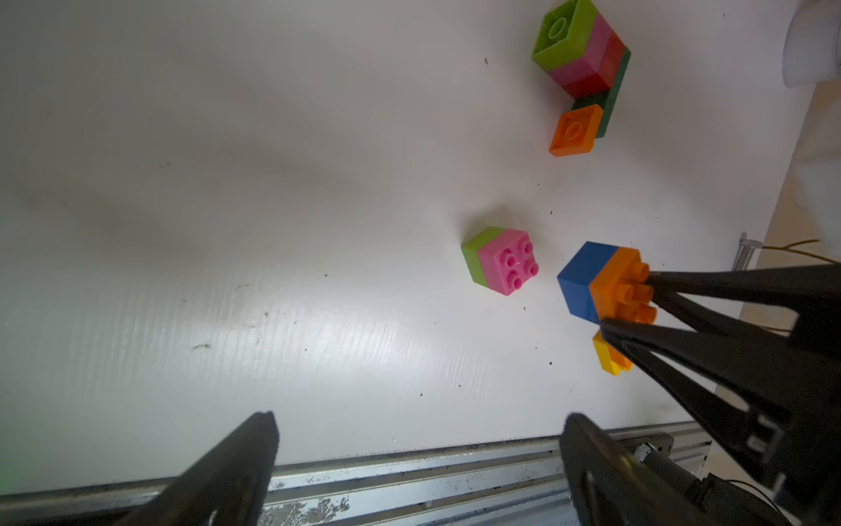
Question: Specify the displacement of the fingertips to the small orange brick at (576, 130), resolved along the gripper's left-right, up-down and forward-back axes. (Unit: centimeters)
Answer: right by 12.6 cm, up by 7.1 cm and forward by 18.8 cm

Question: What's the remaining forward stroke to the blue brick at (588, 261)? (Unit: centimeters)
Answer: 10.5 cm

Question: I'm trying to aim at the blue brick at (588, 261) — tell me the sideways and up/down shift. (Unit: centimeters)
Answer: right by 11.0 cm and up by 0.3 cm

